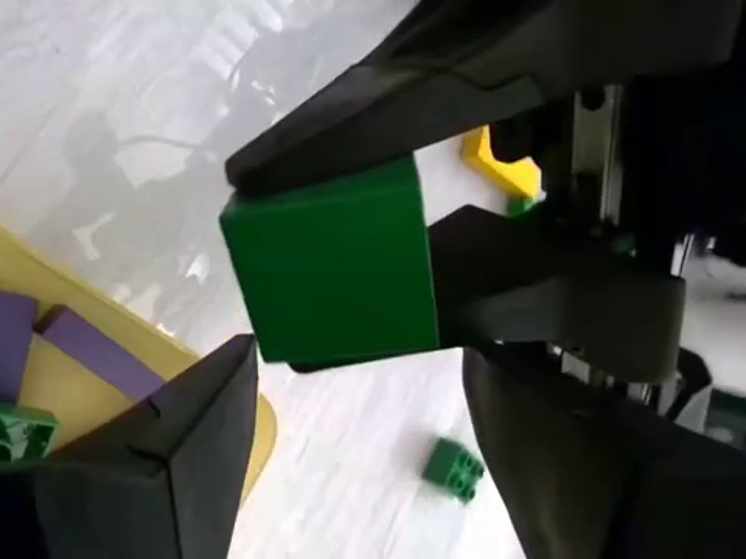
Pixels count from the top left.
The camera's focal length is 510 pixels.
wrist-cam fingertip alignment to the yellow tray at pixel (45,387):
12.3 centimeters left, then 6.1 centimeters down
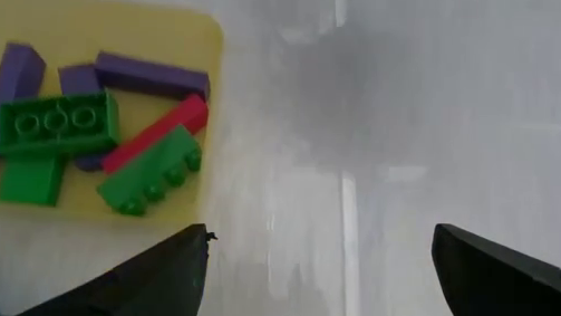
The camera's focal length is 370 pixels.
wrist-cam fingertip alignment to the yellow tray at pixel (165,49):
10.1 centimeters left, then 5.4 centimeters up
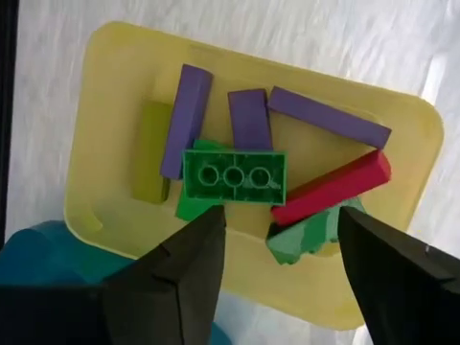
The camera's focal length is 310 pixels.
wrist-cam fingertip alignment to the yellow tray at pixel (116,114):
10.4 centimeters left, then 1.8 centimeters up
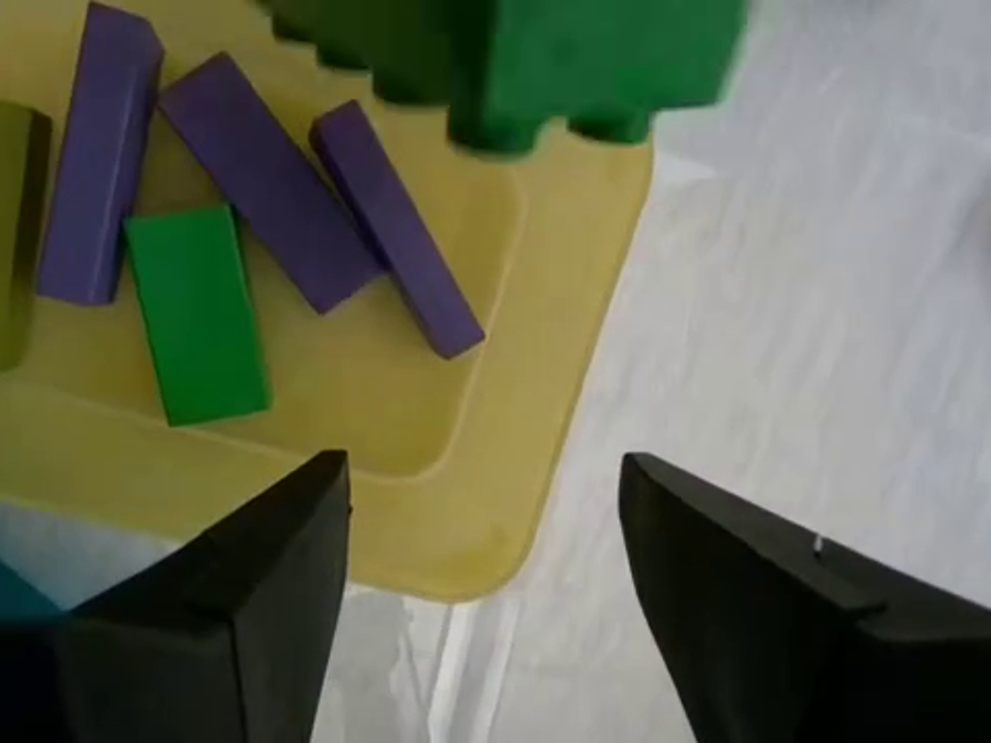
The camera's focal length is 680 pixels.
wrist-cam fingertip alignment to the green brick at pixel (197,310):
7.3 centimeters left, then 0.6 centimeters up
